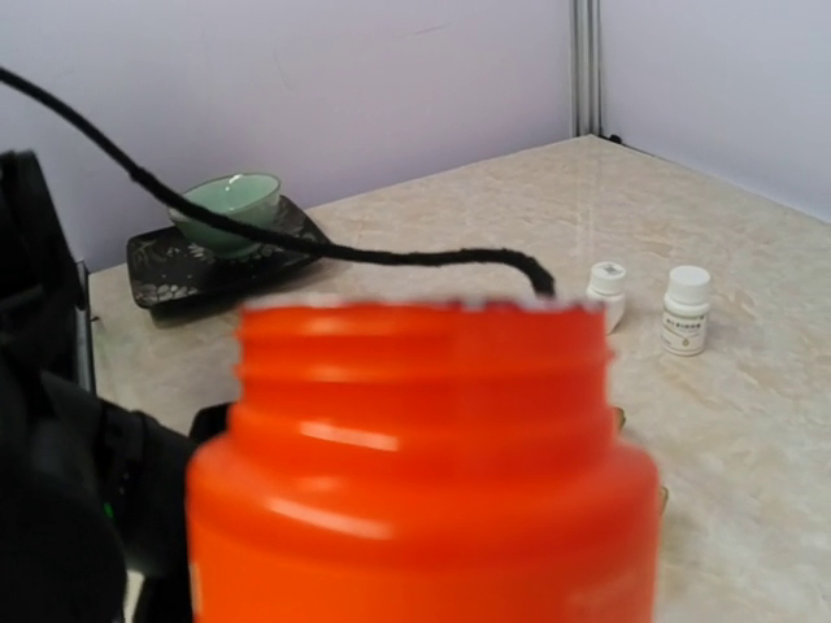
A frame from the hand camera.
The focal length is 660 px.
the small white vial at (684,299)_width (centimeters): 3
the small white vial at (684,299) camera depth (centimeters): 44
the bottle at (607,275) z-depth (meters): 0.47
